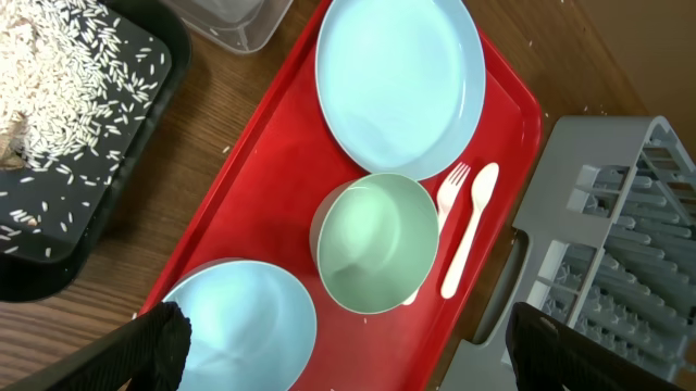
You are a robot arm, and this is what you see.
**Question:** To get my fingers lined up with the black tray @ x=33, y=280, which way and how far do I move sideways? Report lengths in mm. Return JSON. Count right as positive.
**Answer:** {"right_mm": -190}

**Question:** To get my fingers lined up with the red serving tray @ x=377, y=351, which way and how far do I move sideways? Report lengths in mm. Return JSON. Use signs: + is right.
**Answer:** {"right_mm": 30}

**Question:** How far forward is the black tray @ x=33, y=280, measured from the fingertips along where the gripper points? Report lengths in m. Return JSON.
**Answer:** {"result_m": 0.095}

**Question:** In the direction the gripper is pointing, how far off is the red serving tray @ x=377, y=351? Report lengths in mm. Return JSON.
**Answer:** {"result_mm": 186}

